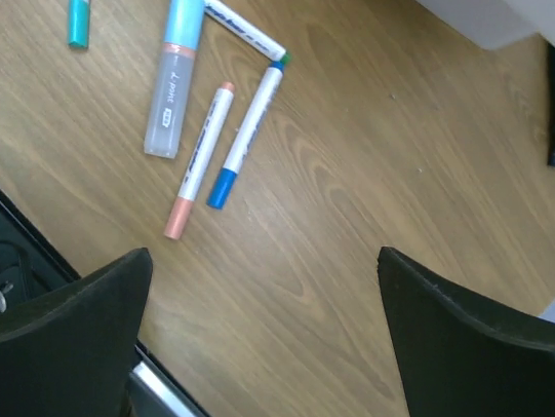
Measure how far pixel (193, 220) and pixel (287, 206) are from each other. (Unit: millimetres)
76 mm
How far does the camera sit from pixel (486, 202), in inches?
15.2 in
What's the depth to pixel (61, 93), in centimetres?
27.5 cm
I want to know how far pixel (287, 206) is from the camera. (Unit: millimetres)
326 mm
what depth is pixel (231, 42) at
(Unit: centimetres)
30.7 cm
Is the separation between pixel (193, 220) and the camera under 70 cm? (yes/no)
yes
